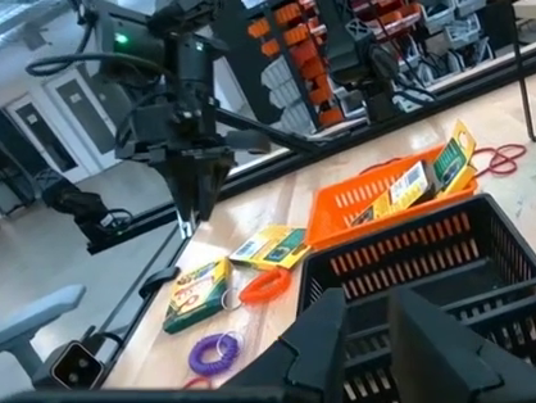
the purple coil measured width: 4.9 cm
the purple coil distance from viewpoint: 36.1 cm
